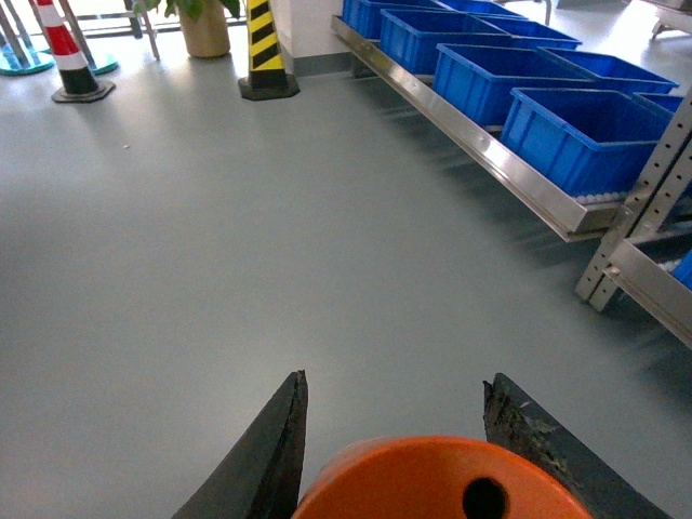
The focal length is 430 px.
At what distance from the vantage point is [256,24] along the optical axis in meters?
2.269

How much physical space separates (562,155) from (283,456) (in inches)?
51.63

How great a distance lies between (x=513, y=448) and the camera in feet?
0.262

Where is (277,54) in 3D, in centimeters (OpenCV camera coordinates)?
(-41.7, -119.9, 238.1)

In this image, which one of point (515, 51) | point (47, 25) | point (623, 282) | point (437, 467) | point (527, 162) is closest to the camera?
point (437, 467)

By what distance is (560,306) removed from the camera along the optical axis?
1.378 meters

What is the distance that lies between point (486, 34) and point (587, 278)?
1.183m

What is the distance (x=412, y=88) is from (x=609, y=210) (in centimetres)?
94.8

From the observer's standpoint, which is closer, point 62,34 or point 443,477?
point 443,477

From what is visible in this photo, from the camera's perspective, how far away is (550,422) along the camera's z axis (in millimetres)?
74

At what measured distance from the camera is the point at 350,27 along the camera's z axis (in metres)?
2.227

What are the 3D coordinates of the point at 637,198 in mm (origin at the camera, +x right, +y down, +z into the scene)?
(743, -189, 1117)

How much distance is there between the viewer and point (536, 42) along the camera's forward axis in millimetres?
2027

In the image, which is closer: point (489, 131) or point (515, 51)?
point (489, 131)

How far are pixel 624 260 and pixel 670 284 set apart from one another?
4.54 inches

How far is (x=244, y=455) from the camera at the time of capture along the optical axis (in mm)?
73

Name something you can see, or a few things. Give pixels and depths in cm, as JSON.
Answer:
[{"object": "orange cap", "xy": [433, 482], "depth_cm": 6.9}]

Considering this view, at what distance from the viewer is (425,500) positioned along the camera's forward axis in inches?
2.70
